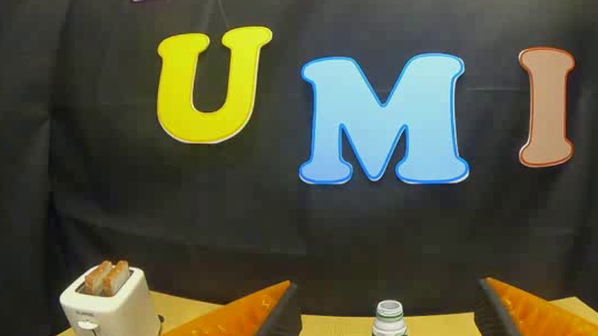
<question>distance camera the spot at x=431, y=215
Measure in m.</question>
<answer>The spot at x=431, y=215 is at a depth of 0.720 meters.</answer>
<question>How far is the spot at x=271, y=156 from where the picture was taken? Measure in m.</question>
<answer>The distance from the camera to the spot at x=271, y=156 is 0.787 meters.</answer>
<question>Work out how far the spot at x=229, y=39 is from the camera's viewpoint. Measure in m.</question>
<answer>The distance from the camera to the spot at x=229, y=39 is 0.792 meters.</answer>
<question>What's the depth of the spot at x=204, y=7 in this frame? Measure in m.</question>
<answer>By my estimate, the spot at x=204, y=7 is 0.806 meters from the camera.</answer>
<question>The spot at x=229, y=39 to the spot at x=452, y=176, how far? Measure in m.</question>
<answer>In the real scene, the spot at x=229, y=39 and the spot at x=452, y=176 are separated by 0.607 meters, point to point.</answer>
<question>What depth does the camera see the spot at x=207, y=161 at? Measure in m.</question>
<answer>From where the picture was taken, the spot at x=207, y=161 is about 0.823 meters away.</answer>
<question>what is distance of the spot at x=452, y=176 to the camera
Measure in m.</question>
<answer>The range from the camera to the spot at x=452, y=176 is 0.697 meters.</answer>
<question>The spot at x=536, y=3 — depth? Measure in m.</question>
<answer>The depth of the spot at x=536, y=3 is 0.623 meters.</answer>
